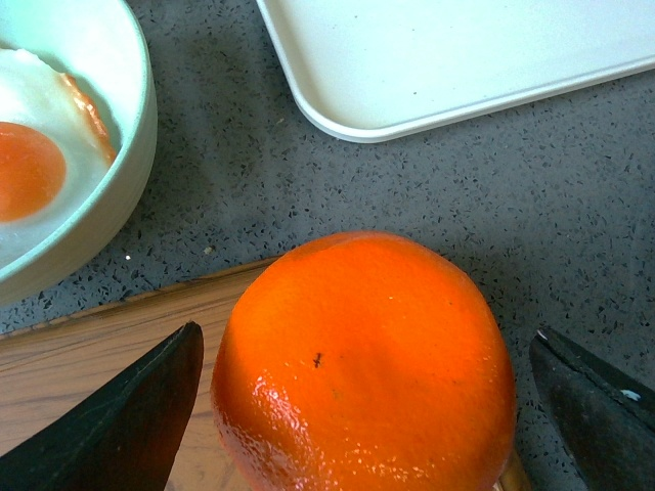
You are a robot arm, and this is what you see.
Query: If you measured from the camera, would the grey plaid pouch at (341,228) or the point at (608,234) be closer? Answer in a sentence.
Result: I can't see the grey plaid pouch here.
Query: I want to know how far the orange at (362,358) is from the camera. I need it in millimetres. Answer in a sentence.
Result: The orange at (362,358) sits about 78 millimetres away.
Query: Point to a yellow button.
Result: I'd need a view that shows the yellow button, and this one doesn't.
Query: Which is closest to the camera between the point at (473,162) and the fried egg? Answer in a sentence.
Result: The fried egg is in front.
